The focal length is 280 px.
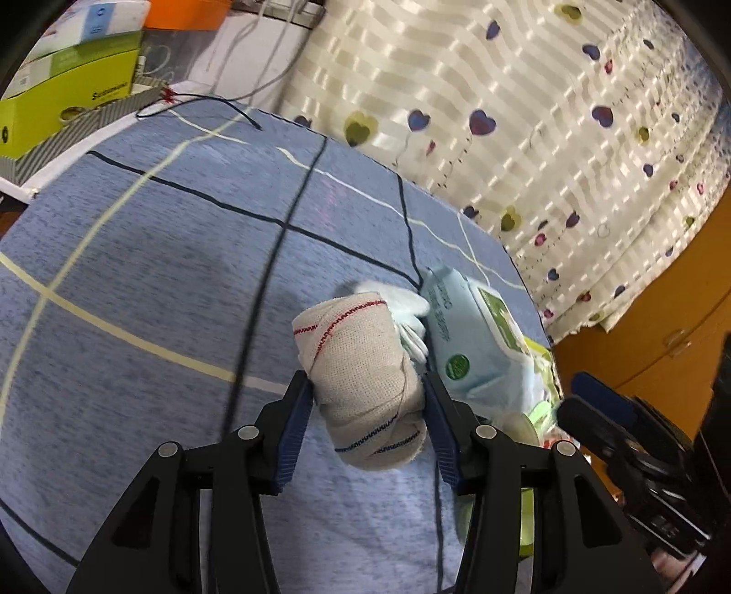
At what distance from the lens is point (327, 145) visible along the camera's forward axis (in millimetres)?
436

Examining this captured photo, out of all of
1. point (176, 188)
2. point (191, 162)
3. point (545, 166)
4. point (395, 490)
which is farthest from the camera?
point (545, 166)

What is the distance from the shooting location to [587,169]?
481 millimetres

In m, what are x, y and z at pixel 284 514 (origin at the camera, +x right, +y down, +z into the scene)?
(-0.046, 0.121, 0.127)

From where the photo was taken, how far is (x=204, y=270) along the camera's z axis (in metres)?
0.190

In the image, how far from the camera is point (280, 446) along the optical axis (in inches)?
2.86

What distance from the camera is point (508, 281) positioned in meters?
0.521

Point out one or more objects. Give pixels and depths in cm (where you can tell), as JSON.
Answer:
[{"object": "blue checked blanket", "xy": [137, 274], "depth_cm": 15.4}, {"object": "beige rolled cloth", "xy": [361, 379], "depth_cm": 10.1}, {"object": "sock", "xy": [402, 311]}]

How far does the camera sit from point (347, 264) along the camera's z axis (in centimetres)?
27.9

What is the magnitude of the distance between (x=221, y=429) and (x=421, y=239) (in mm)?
362

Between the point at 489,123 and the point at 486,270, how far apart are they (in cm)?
35.4

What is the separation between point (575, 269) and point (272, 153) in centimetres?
99.6

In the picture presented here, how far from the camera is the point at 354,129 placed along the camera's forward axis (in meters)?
0.473

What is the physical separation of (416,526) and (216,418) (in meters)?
0.160

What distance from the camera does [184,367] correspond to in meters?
0.146

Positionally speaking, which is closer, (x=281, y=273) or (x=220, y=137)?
(x=281, y=273)

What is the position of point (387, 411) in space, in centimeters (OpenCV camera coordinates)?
(0.9, 3.8, 9.8)

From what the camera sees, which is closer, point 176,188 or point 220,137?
point 176,188
